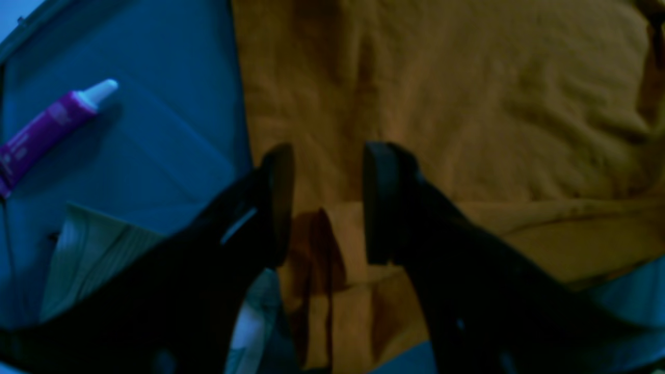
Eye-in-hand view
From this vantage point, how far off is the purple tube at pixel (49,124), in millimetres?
Approximately 139 mm
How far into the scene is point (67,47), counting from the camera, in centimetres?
Approximately 15.3 cm
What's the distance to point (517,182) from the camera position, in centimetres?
Approximately 19.1 cm
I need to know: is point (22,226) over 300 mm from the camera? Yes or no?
No
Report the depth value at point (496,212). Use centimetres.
Approximately 17.9 cm
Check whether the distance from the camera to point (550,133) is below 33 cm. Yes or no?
Yes
